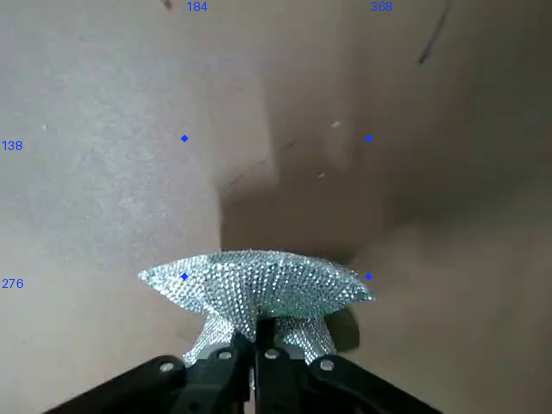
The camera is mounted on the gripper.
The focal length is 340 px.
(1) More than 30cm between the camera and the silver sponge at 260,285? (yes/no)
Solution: No
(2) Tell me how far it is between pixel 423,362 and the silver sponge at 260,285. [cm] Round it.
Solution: 13cm
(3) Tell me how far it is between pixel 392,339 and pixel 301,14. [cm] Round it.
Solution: 17cm
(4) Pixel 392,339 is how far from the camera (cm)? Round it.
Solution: 18cm
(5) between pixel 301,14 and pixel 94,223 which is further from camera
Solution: Pixel 94,223
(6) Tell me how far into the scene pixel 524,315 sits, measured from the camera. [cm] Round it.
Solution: 17cm
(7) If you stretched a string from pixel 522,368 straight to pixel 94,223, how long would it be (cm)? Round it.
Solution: 24cm
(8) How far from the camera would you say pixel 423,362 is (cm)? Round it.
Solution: 19cm
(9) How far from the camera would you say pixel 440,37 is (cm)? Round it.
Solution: 10cm
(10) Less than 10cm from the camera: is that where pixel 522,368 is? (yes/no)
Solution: No
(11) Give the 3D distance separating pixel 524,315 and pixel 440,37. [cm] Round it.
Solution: 14cm
